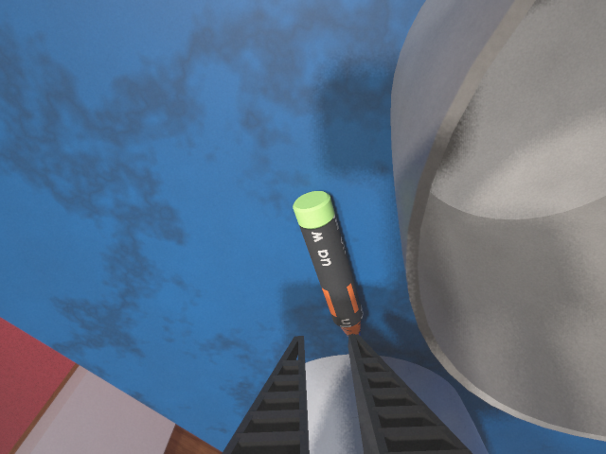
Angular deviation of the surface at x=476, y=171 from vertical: 90°
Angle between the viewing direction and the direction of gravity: 35°
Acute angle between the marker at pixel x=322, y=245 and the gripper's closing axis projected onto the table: 74°
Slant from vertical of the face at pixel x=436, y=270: 4°
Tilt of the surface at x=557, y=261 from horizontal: 85°
